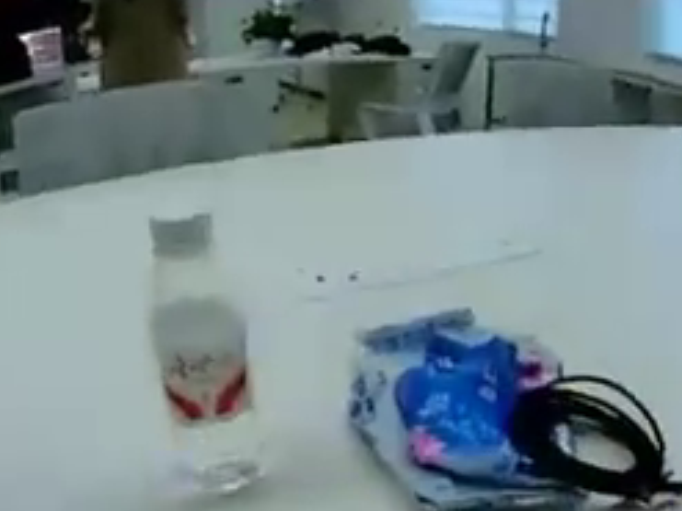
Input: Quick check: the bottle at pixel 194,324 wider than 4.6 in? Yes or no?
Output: No.
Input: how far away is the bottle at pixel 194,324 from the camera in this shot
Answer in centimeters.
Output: Somewhere near 28.5 cm.
